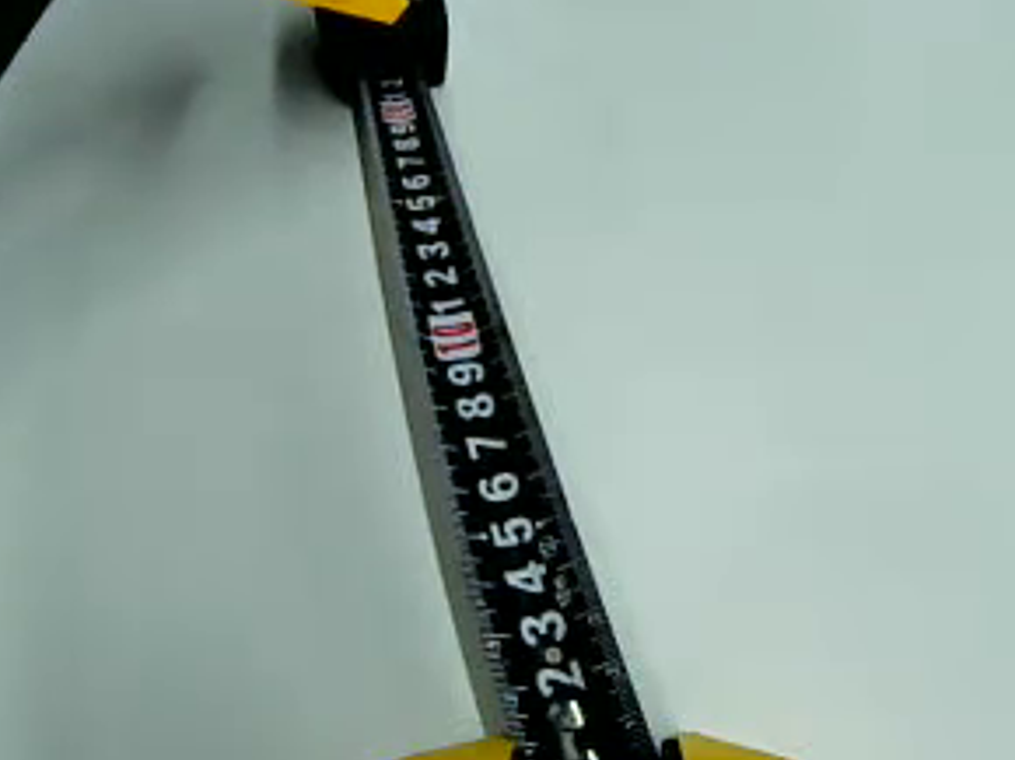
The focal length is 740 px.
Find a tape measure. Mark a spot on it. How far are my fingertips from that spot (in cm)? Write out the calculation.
Where the fingertips would meet: pixel (619, 710), depth ≈ 12.5 cm
Tape measure: pixel (554, 674), depth ≈ 11.7 cm
Forward = object depth - fingertip depth = 11.7 - 12.5 = -0.8 cm
Right of the fingertips ≈ -1.1 cm
Down from the fingertips ≈ -1.1 cm
Distance = √(forward² + right² + down²) = √((-0.8)² + (-1.1)² + (-1.1)²) = 1.7 cm
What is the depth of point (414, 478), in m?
0.158
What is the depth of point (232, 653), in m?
0.132
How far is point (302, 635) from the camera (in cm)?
13.6
